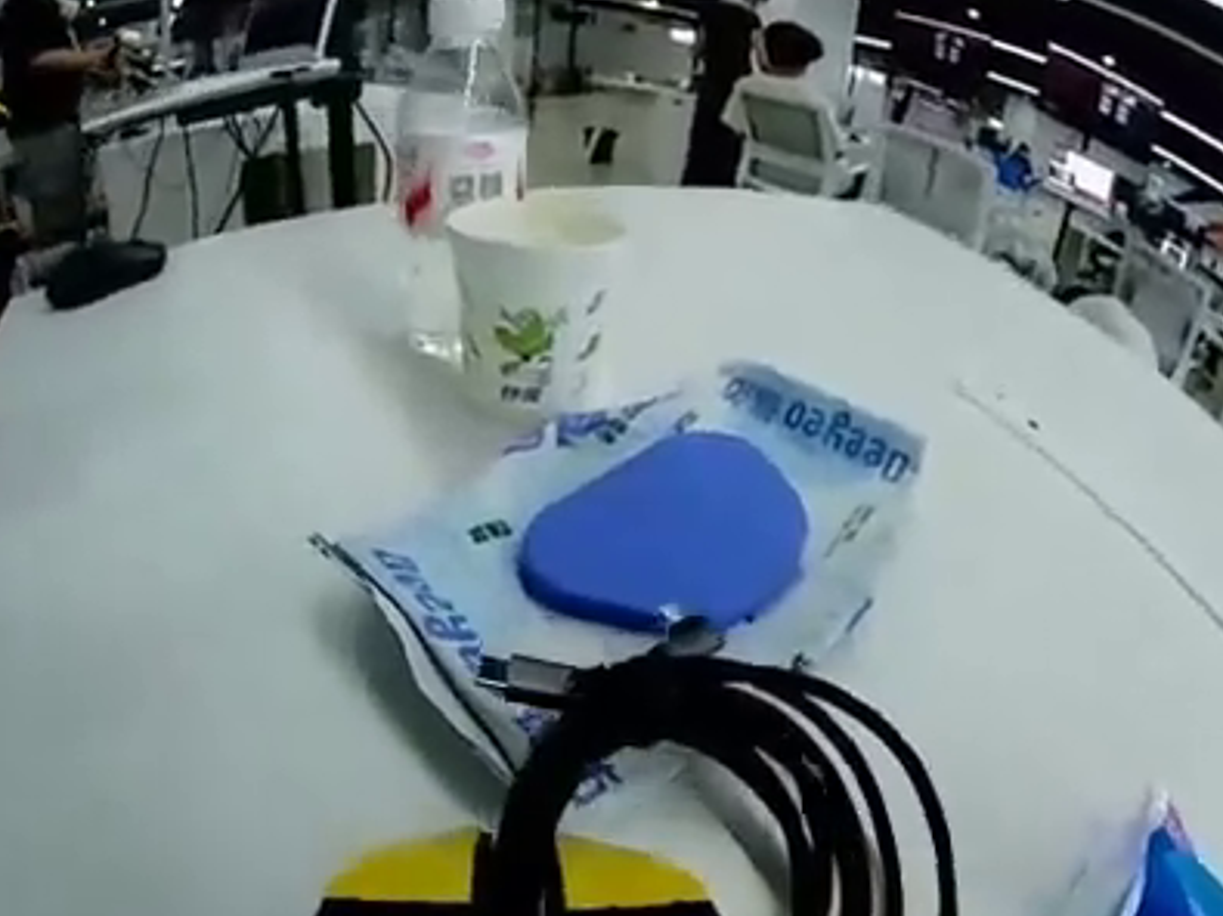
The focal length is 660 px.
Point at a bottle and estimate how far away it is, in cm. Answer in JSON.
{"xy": [459, 125], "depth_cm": 23.5}
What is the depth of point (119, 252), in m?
0.394
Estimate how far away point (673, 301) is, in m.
0.388
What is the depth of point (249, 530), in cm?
21.5
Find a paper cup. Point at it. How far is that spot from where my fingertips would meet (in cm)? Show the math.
Where the fingertips would meet: pixel (572, 821), depth ~ 12.8 cm
Paper cup: pixel (537, 258), depth ~ 21.4 cm
Forward = object depth - fingertip depth = 21.4 - 12.8 = 8.6 cm
Right of the fingertips ~ -0.5 cm
Down from the fingertips ~ -16.0 cm
Distance = sqrt(forward**2 + right**2 + down**2) = sqrt(8.6**2 + (-0.5)**2 + (-16.0)**2) = 18.2 cm
